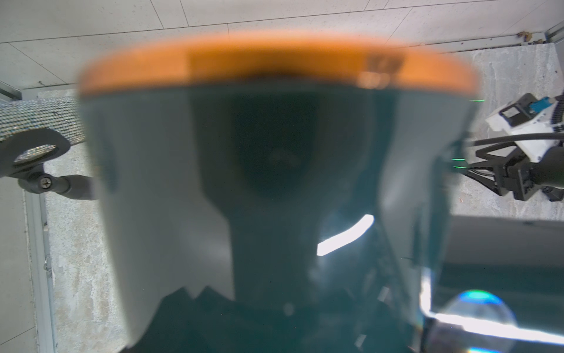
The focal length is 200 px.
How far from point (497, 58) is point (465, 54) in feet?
0.28

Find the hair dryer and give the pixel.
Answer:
(153, 199)

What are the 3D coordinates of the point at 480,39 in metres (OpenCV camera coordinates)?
(0.471, -0.312, 0.452)

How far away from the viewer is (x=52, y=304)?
30.5 cm

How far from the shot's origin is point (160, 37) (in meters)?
0.30

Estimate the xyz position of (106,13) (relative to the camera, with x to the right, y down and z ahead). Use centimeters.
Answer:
(-21.7, -20.8, 25.5)

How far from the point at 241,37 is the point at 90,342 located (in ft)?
1.68

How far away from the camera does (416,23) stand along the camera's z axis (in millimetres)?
396

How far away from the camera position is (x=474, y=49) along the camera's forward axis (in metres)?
0.45

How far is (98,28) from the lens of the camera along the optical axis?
0.27m

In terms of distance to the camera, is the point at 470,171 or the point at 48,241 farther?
the point at 470,171

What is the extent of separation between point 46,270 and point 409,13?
752 millimetres

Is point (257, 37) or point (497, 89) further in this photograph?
point (497, 89)

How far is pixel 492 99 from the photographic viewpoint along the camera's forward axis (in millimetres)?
441

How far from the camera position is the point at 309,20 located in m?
0.36

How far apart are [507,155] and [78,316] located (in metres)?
0.82

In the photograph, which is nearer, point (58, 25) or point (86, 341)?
point (58, 25)

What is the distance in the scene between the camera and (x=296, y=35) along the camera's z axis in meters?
0.37
